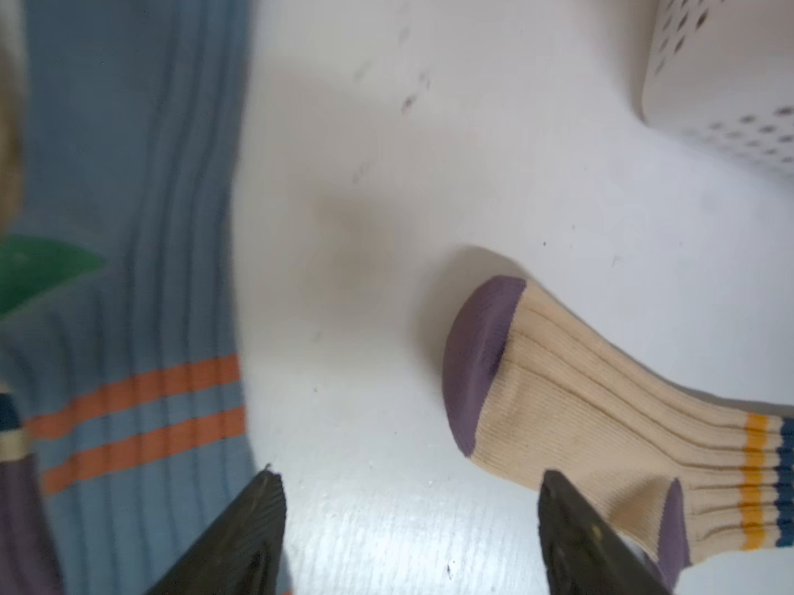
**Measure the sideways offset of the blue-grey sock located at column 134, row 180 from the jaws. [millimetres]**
Left 104 mm

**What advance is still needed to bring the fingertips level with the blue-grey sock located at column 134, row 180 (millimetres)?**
Around 77 mm

